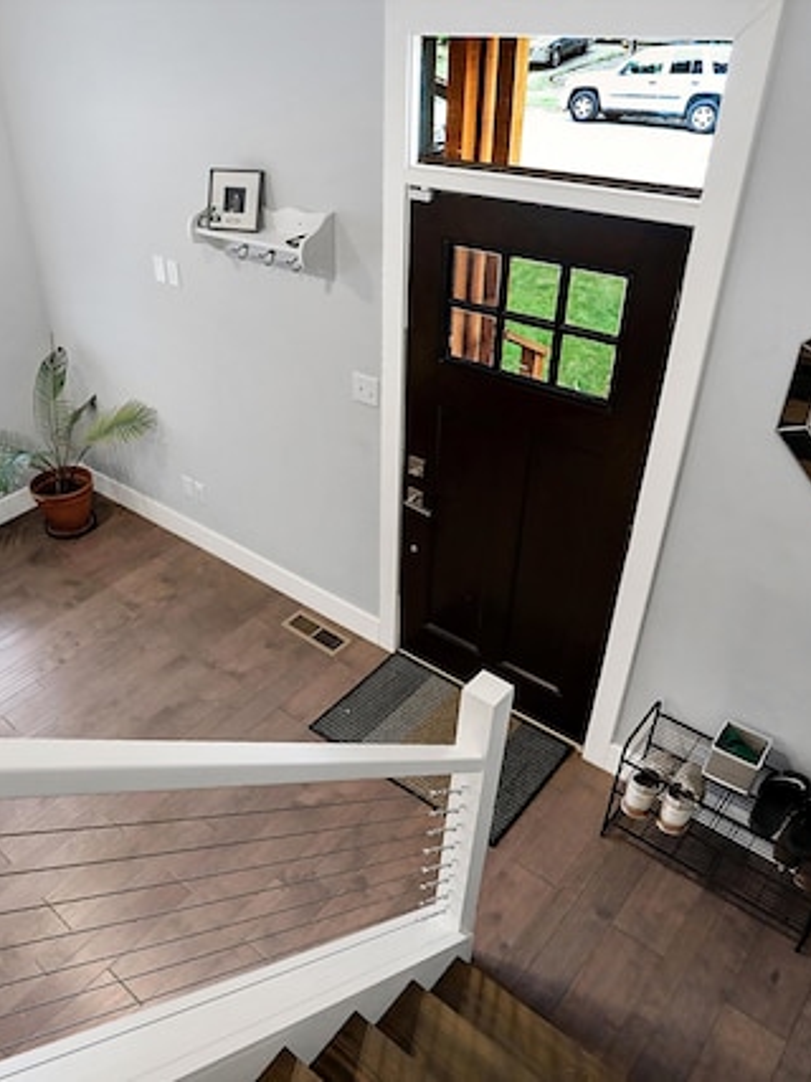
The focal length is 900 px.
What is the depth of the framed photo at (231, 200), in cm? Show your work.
Endpoints: (235, 169), (235, 231)
True span ≈ 23.8 cm
Apparent span = 231 - 169 = 62 px
Distance from the camera = focal length · true span / apparent span = 900 · 23.8 / 62 = 345.5 cm
